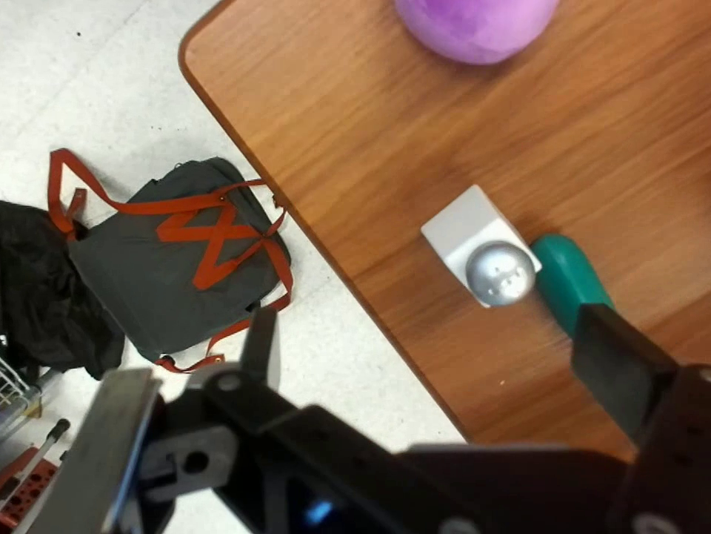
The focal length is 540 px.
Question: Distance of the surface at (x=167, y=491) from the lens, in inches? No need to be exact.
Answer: 4 inches.

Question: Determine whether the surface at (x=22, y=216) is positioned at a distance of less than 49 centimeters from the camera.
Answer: No.

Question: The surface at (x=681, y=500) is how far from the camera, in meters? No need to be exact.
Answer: 0.07 meters.

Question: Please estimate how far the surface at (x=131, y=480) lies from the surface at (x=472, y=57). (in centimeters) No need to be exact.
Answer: 20 centimeters.

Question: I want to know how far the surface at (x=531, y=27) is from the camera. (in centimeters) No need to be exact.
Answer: 22 centimeters.

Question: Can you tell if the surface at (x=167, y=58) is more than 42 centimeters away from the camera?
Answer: Yes.

